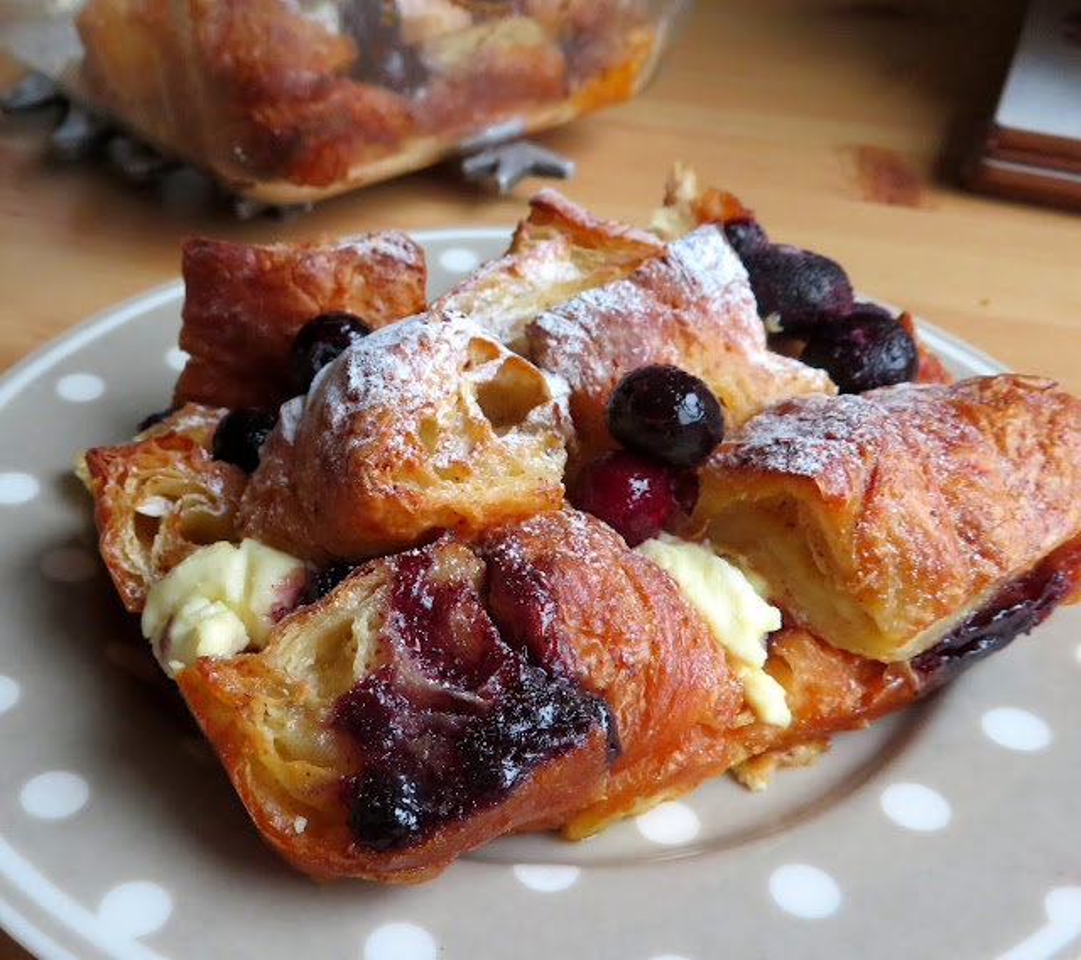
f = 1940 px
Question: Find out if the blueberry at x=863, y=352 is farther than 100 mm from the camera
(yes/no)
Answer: yes

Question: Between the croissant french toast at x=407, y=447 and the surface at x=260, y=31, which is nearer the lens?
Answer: It looks like the croissant french toast at x=407, y=447 is nearer.

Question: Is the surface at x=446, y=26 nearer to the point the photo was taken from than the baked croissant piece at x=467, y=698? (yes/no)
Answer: no

